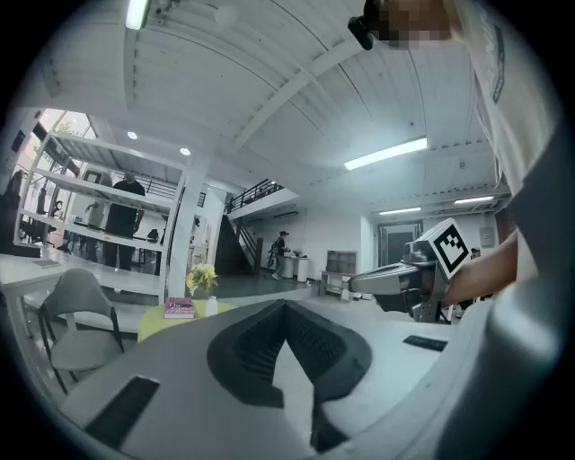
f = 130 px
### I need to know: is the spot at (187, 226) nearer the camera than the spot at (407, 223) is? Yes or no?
Yes

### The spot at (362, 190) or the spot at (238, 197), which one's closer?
The spot at (362, 190)

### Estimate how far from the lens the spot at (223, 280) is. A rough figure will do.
Approximately 3.0 meters

